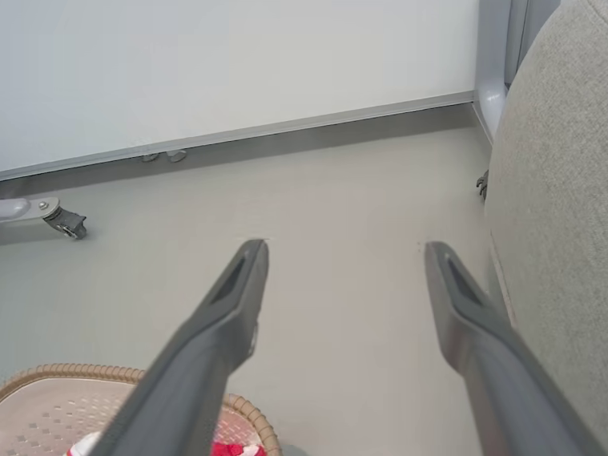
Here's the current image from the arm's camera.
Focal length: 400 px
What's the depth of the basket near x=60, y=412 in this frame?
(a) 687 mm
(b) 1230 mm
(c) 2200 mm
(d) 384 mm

(d)

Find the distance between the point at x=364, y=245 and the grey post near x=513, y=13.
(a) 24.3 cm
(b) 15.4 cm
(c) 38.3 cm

(c)

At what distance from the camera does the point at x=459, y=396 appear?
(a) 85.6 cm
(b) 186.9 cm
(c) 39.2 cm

(c)

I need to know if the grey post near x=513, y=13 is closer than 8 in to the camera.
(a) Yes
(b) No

(b)

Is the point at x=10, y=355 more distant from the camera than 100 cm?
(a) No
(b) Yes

(a)

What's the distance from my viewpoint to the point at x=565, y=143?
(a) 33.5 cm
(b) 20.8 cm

(b)

